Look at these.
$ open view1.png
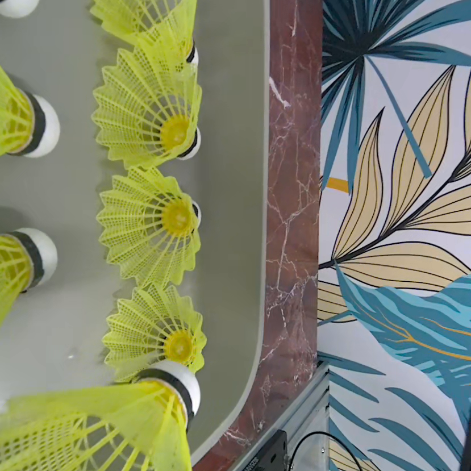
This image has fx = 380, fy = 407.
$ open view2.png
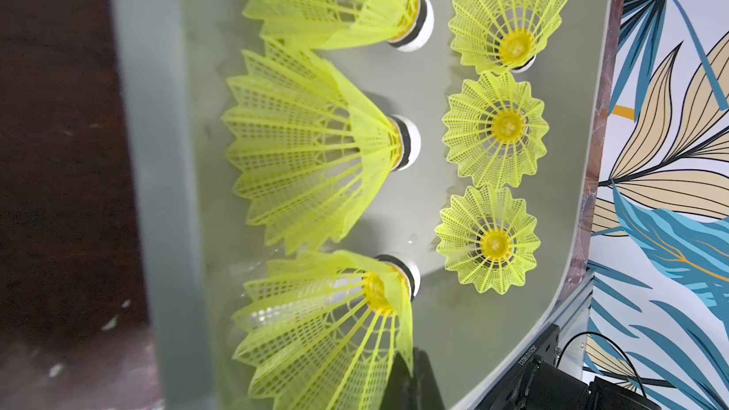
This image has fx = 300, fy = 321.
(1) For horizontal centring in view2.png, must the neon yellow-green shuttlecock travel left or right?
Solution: Left
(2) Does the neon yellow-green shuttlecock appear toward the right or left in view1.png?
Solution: Left
